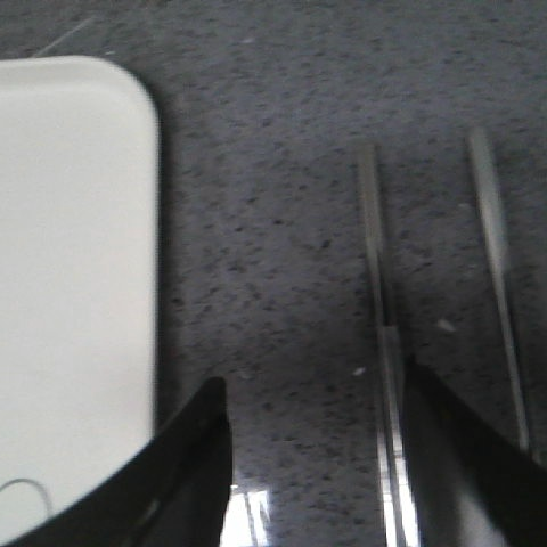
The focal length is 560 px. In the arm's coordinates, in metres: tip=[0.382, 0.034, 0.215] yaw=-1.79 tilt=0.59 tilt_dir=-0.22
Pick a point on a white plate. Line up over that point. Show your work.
White plate: pixel (52, 137)
Spot straight below the gripper: (320, 403)
Gap right in the picture ≈ -0.106 m
Gap up in the picture ≈ 0.107 m
Picture right, in the arm's axes = (cos(yaw), sin(yaw)) = (cos(-1.79), sin(-1.79)) = (-0.217, -0.976)
Picture up, in the arm's axes = (-sin(yaw), cos(yaw)) = (0.976, -0.217)
Move = gap right × picture right + gap up × picture up = -0.106 × (-0.217, -0.976) + 0.107 × (0.976, -0.217) = (0.127, 0.080) m
New position = tip + move = (0.382, 0.034) + (0.127, 0.080) = (0.509, 0.114) m
Length of the move = √(0.127² + 0.080²) = 0.150 m
Lined up to begin with (within 0.02 m)? 0.150 ≥ 0.02, so no
